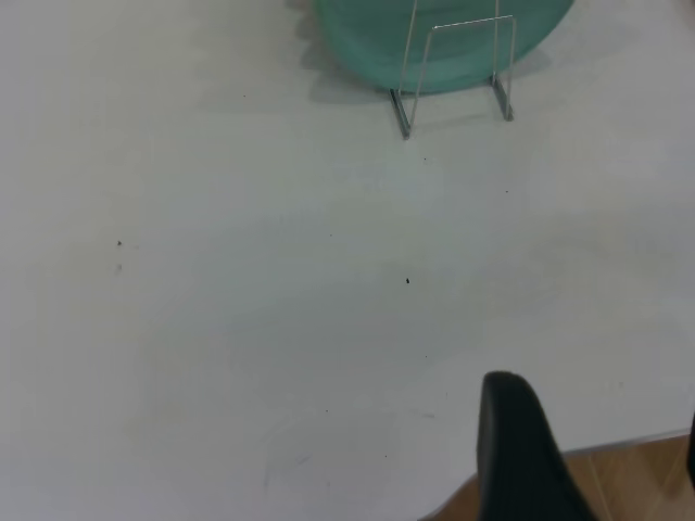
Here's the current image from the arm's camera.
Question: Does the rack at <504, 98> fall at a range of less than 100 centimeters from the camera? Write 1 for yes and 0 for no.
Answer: 1

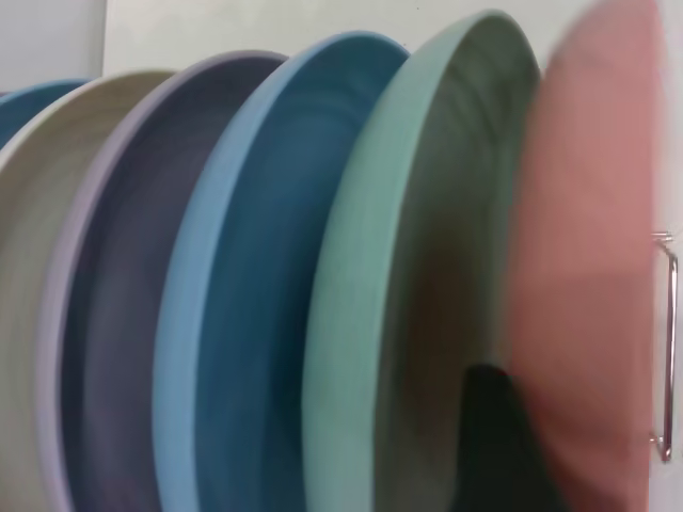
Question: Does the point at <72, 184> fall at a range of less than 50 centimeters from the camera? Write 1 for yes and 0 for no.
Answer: 1

